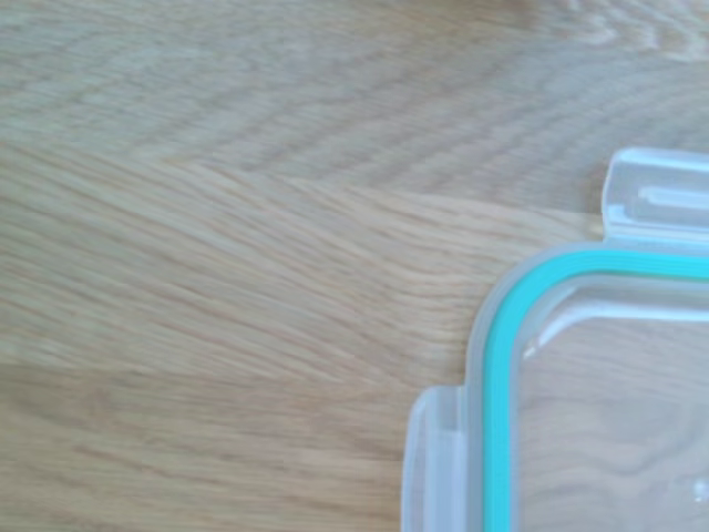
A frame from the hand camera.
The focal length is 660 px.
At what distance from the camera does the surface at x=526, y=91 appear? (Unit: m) about 0.191 metres
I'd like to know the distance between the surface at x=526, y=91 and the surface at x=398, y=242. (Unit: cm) about 6.0 centimetres
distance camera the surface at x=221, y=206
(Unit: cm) about 16.5 centimetres
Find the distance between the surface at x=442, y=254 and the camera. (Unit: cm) about 17.7 centimetres
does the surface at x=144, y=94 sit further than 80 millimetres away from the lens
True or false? true
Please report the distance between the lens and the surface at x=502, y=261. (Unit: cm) about 18.1 centimetres
